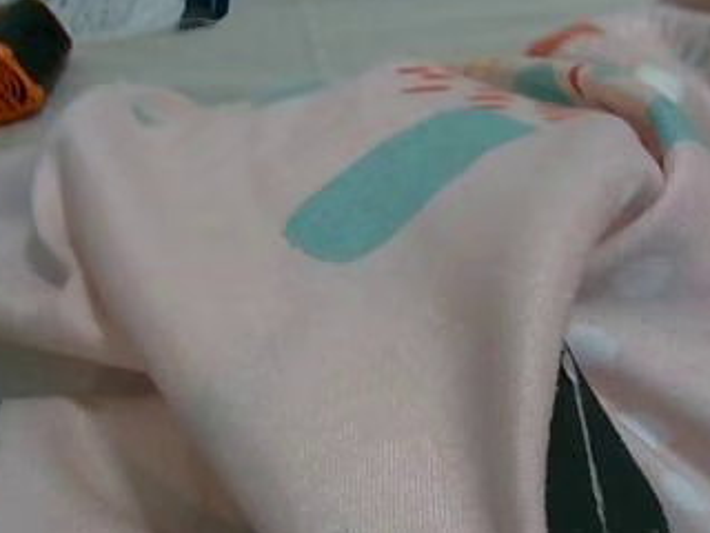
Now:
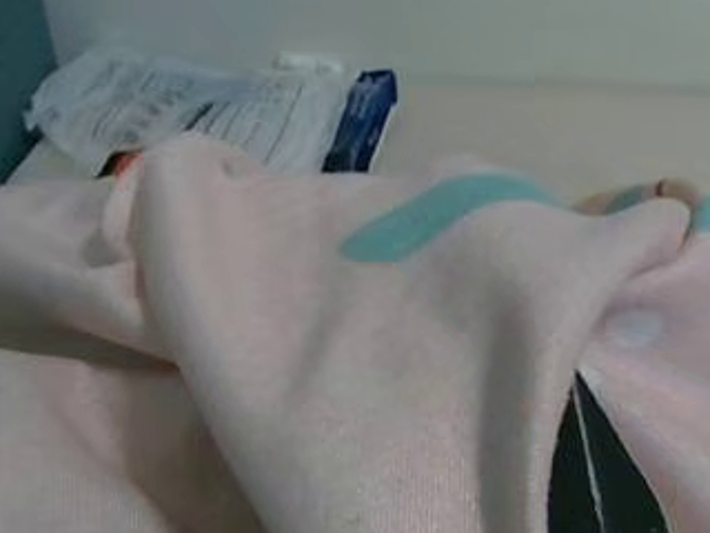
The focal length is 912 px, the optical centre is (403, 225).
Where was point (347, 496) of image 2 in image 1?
moved
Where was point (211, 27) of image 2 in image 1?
out of view
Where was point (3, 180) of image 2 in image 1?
out of view
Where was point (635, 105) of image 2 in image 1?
out of view
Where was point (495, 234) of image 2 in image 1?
moved
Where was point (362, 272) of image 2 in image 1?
moved
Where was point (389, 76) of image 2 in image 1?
out of view
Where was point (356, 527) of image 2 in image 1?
moved
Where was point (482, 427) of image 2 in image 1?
moved
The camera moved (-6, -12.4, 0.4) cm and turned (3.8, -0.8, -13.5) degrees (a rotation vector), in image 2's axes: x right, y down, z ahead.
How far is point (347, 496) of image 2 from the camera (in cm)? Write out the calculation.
Same point in image 1: it moved, so can't triangulate
Estimated depth: about 7.2 cm
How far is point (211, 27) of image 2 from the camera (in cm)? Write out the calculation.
Same point in image 1: out of view, so can't triangulate
Estimated depth: about 86.2 cm
